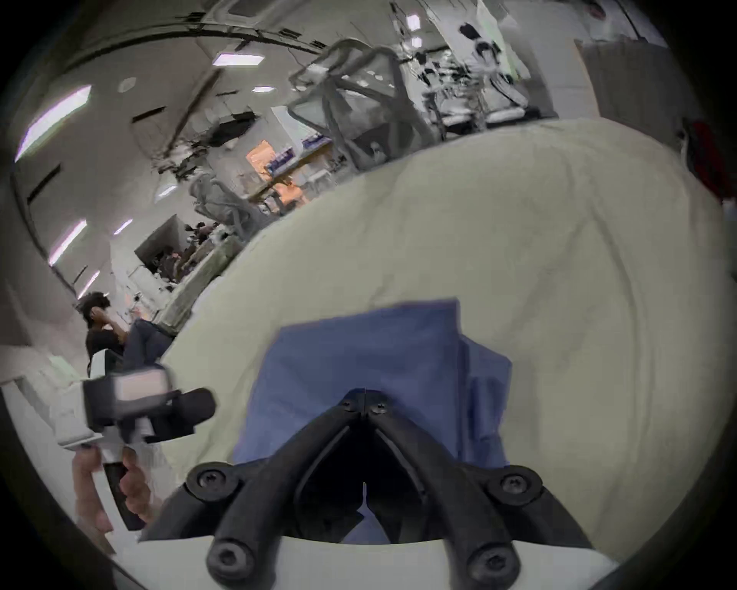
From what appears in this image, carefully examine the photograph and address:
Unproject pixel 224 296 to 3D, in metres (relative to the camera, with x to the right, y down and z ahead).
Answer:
(-0.485, 0.004, 0.634)

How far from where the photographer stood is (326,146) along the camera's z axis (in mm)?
1535

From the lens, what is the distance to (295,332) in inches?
10.50

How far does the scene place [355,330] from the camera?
214mm

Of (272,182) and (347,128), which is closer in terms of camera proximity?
(347,128)

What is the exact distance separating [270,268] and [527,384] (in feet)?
1.880

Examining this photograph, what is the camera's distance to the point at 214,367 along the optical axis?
334 millimetres

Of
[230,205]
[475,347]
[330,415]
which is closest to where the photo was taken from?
[330,415]

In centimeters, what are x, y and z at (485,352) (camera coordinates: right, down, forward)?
(8.4, 4.1, 13.9)

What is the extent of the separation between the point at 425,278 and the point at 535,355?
0.443 feet

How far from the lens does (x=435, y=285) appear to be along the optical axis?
213mm

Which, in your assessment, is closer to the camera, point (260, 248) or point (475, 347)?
point (475, 347)

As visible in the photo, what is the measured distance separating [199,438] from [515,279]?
470mm

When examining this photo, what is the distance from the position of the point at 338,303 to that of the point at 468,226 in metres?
0.194

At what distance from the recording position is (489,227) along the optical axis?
0.230m

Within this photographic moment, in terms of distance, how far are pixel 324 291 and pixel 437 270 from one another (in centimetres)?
16.4

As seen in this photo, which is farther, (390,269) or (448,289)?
(390,269)

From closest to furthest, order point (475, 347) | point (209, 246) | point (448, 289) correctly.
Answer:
point (475, 347) → point (448, 289) → point (209, 246)

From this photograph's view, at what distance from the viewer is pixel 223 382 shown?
0.939ft

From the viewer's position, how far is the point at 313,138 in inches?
64.24

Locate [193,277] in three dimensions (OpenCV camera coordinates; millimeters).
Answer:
(-1473, -150, 1456)

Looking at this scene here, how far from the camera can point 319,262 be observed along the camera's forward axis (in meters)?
0.394

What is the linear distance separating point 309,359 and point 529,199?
34.1 cm
